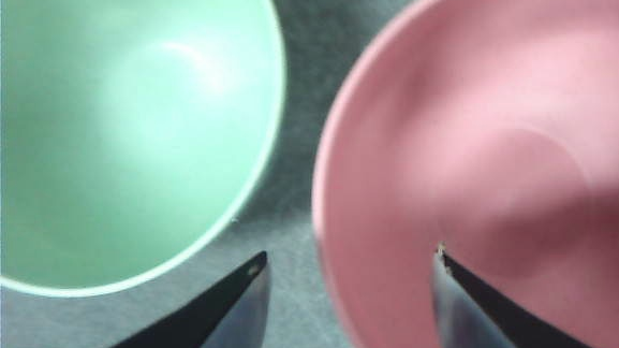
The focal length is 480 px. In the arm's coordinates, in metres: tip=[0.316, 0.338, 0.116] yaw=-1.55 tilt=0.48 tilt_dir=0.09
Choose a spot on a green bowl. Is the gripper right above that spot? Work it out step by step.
Green bowl: at (144, 90)
Spot straight below the gripper: (354, 255)
Offset right in the image ≈ -0.105 m
Offset up in the image ≈ 0.075 m
Image right, in the arm's axes = (cos(yaw), sin(yaw)) = (cos(-1.55), sin(-1.55)) = (0.021, -1.000)
Image up, in the arm's axes = (-sin(yaw), cos(yaw)) = (1.000, 0.021)
Move = offset right × image right + offset up × image up = -0.105 × (0.021, -1.000) + 0.075 × (1.000, 0.021) = (0.073, 0.107) m
Target = tip + move = (0.316, 0.338) + (0.073, 0.107) = (0.389, 0.445) m
Length of the move = √(0.073² + 0.107²) = 0.130 m
Lined up (within 0.02 m)? 0.130 ≥ 0.02, so no
